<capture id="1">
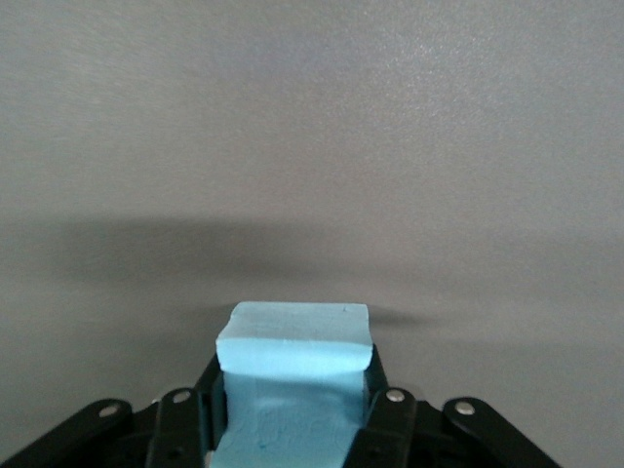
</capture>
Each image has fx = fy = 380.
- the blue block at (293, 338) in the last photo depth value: 15 centimeters
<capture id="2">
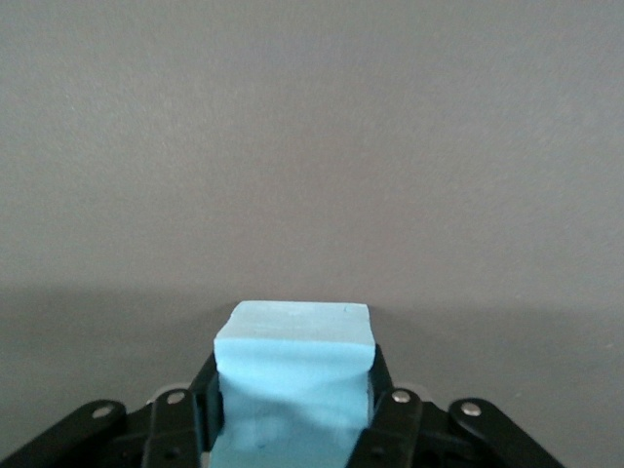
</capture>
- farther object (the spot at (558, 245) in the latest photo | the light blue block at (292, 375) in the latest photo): the spot at (558, 245) in the latest photo
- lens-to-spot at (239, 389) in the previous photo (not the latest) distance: 14 centimeters
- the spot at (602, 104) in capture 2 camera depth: 20 centimeters
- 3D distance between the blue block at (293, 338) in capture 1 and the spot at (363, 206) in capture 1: 7 centimeters
